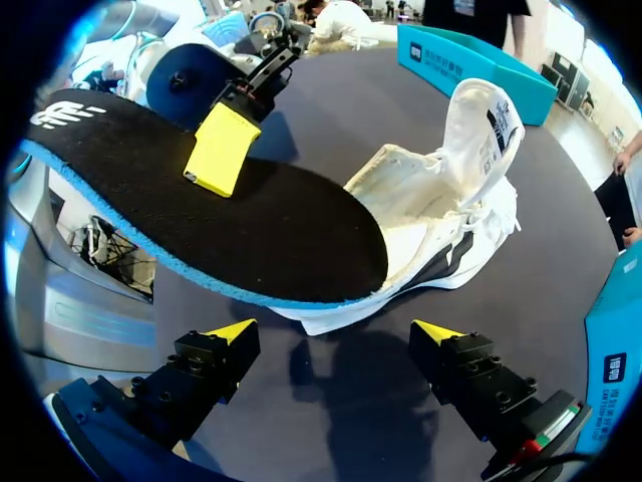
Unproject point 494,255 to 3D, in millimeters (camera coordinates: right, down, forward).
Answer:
(189, 10, 199)

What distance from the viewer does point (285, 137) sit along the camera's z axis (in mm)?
326

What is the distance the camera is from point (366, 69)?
42.6 centimetres

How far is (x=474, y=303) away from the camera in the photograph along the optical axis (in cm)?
18.4

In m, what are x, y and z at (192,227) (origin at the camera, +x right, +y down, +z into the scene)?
(-0.043, -0.006, 0.053)

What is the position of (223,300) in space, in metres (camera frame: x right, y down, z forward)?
(-0.136, 0.065, 0.225)

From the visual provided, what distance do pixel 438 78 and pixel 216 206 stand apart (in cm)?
53.2

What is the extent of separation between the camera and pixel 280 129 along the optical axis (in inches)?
13.42

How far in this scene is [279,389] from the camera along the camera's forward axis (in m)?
0.179

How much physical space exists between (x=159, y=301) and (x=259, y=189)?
1.014 ft

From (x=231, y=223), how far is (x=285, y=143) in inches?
12.12

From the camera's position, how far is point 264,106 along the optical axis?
0.396ft

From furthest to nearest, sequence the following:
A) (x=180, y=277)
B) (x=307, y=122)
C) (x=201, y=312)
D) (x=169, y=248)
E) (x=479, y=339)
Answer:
(x=307, y=122) → (x=180, y=277) → (x=201, y=312) → (x=479, y=339) → (x=169, y=248)

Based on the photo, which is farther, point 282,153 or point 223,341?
point 282,153

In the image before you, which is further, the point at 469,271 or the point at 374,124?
the point at 374,124

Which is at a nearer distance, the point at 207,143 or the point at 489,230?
the point at 207,143

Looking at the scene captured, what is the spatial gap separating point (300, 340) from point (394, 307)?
0.330ft

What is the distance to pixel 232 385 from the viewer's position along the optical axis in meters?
0.071

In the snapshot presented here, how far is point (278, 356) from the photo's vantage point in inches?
7.60

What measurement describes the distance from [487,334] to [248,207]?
24.2 centimetres

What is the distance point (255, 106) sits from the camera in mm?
112

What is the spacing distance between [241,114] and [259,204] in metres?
0.047

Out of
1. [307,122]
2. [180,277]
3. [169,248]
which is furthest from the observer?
[307,122]
